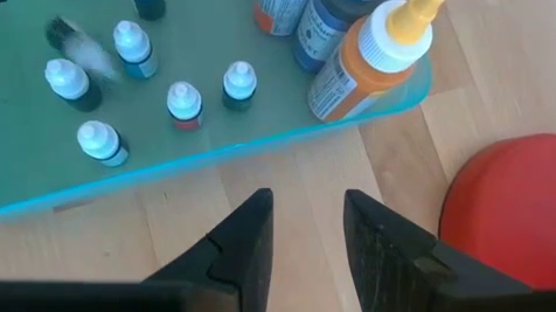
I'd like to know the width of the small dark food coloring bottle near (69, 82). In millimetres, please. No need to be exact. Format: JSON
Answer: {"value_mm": 17}
